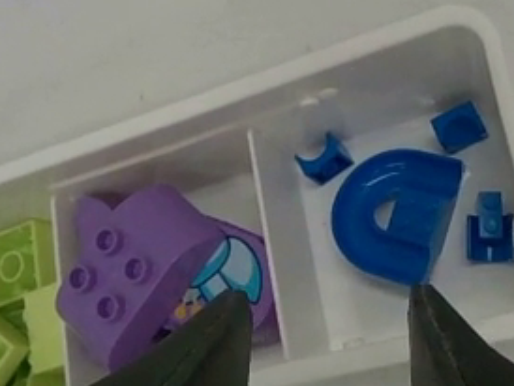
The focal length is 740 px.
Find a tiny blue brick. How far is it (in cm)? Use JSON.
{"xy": [460, 128], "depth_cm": 26.0}
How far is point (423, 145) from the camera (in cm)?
27.4
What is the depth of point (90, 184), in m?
0.28
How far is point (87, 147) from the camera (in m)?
0.26
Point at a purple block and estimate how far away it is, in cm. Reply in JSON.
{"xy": [145, 248], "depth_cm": 24.5}
